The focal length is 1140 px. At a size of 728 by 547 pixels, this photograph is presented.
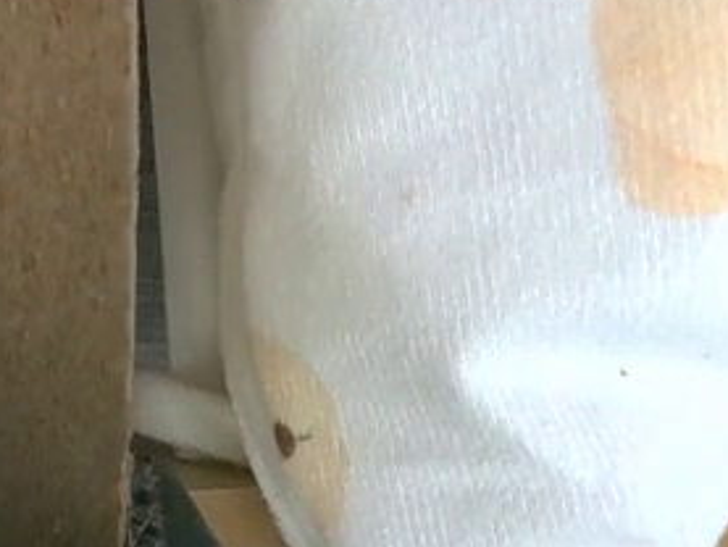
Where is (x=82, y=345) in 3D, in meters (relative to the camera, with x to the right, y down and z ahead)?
(-0.023, 0.006, 0.090)

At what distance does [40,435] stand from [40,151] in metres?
0.025

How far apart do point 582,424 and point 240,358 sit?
0.046 m

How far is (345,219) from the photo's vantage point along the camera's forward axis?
0.150 metres

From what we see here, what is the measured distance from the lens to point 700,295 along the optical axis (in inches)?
5.87

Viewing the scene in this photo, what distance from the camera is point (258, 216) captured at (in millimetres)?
155

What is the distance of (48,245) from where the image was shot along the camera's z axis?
0.282 ft

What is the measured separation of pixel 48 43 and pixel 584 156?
0.082 m

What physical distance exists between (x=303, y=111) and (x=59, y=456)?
0.227ft

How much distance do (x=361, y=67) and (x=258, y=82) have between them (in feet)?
0.047

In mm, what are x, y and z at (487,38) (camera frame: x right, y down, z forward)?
(14, -28, 146)

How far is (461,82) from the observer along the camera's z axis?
0.147 m

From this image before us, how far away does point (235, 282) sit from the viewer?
162 millimetres

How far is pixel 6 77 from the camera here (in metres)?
0.080

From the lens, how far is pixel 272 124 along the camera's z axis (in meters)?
0.153

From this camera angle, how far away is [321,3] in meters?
0.149

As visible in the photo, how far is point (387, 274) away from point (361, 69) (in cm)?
2.6

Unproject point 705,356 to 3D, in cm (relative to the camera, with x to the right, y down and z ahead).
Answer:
(4.0, 1.0, 15.2)
